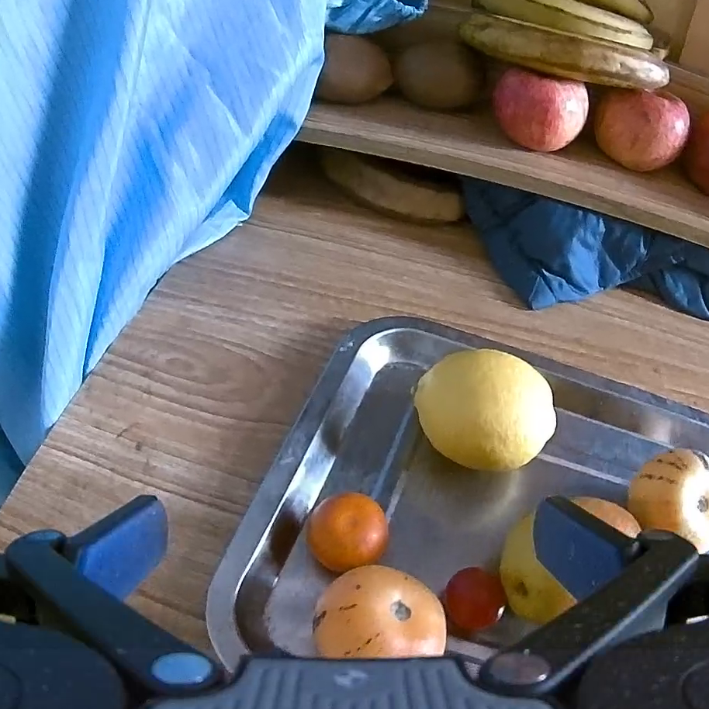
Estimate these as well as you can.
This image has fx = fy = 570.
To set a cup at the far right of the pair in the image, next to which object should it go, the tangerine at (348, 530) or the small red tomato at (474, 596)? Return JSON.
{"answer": "the small red tomato"}
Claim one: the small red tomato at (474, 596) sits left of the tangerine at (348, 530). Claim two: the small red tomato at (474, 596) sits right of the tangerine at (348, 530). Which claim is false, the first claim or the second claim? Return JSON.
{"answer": "the first claim"}
